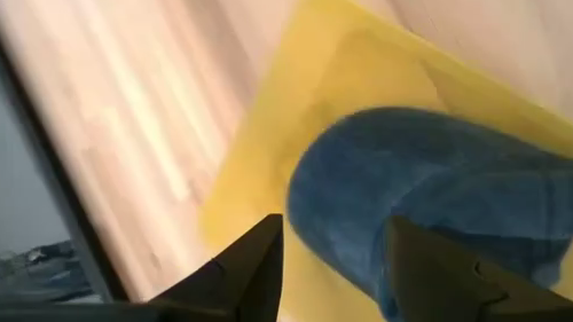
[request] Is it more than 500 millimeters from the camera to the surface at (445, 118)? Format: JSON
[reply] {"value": false}
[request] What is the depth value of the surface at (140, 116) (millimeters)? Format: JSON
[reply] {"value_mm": 368}
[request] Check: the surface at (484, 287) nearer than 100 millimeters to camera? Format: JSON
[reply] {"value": true}
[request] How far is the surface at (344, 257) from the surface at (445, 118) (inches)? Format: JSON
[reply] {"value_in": 4.1}
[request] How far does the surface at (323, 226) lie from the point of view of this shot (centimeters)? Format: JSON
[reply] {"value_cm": 22.8}
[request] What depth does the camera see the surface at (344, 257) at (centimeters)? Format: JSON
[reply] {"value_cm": 21.7}
